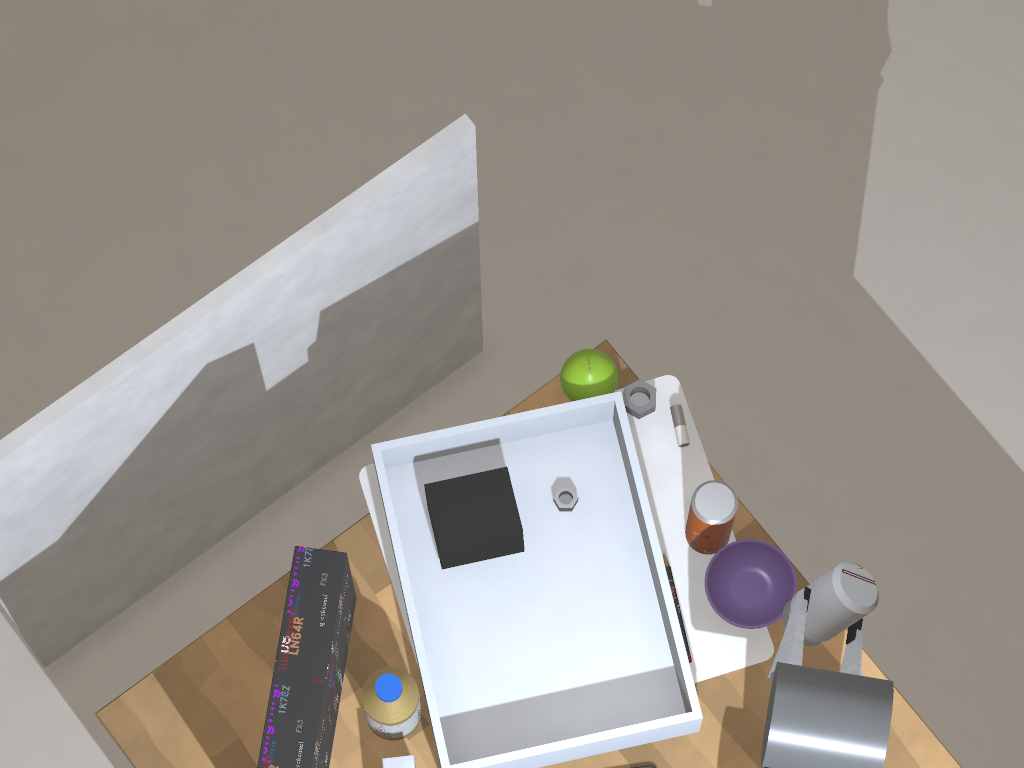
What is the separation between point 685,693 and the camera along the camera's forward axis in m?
3.207

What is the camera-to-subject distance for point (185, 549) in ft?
12.890

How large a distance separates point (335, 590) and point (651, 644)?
407 mm

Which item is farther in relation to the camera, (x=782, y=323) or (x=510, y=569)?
(x=782, y=323)

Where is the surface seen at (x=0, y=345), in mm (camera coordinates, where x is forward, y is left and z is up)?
(4100, 747, 56)

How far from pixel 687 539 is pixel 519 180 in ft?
3.354

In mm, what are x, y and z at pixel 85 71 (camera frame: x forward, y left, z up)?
(4243, 644, 472)

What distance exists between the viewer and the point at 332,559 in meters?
3.104

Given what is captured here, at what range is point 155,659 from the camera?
3947 millimetres

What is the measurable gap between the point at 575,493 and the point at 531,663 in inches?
8.24

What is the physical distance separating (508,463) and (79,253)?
3.481 feet

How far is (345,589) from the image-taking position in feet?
10.327

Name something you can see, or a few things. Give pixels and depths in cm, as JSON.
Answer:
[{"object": "box", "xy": [474, 517], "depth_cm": 325.3}, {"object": "nut", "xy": [563, 492], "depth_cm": 332.6}]

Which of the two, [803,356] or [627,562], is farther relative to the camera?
[803,356]

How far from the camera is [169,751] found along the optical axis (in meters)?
3.237

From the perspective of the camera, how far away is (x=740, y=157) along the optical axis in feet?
13.763

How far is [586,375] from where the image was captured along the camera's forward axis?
130.65 inches

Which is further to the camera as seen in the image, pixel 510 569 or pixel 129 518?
pixel 129 518
